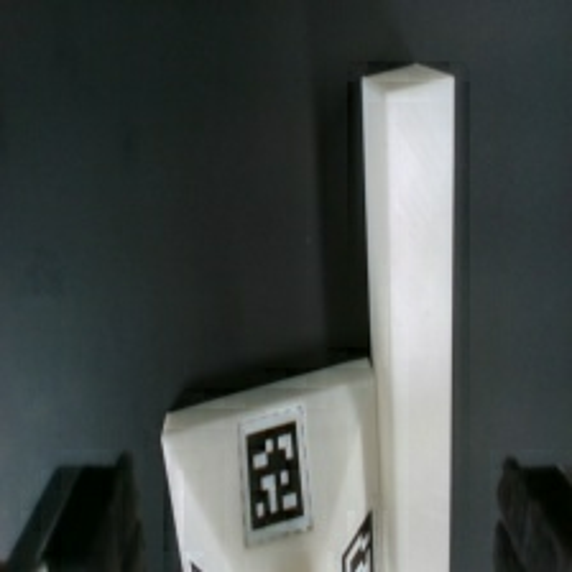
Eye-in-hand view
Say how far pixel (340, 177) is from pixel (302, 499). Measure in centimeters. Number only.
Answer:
7.0
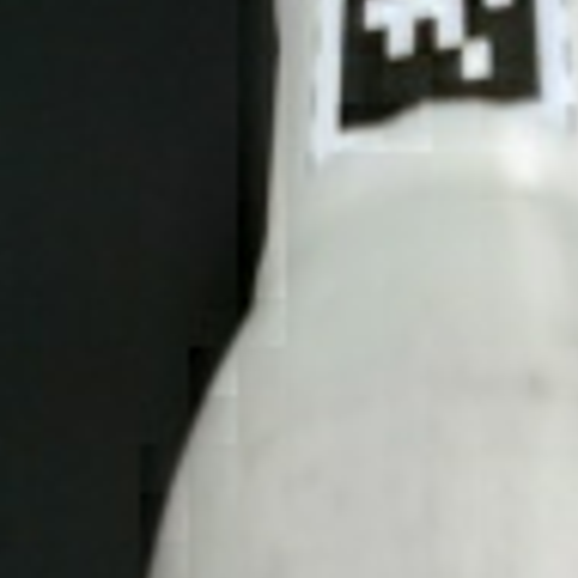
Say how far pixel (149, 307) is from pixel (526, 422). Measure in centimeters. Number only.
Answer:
8.2
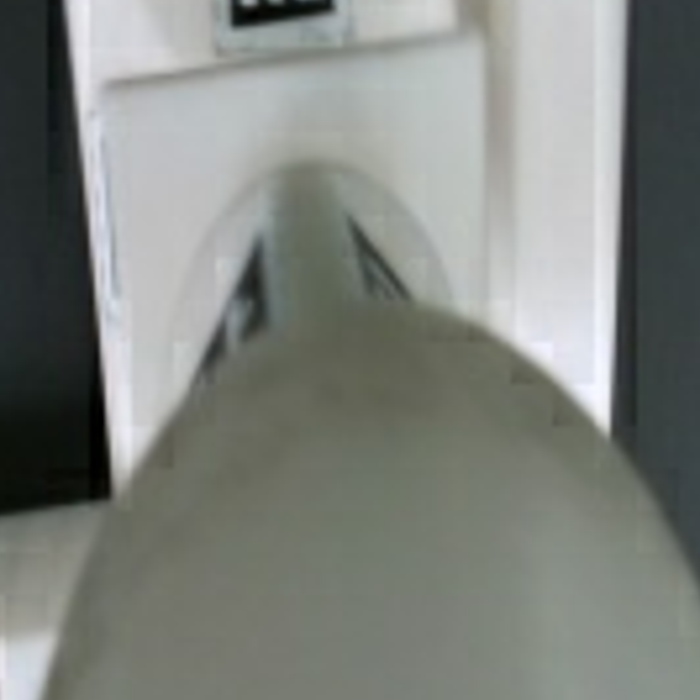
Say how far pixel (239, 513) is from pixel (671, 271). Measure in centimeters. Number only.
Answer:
17.1
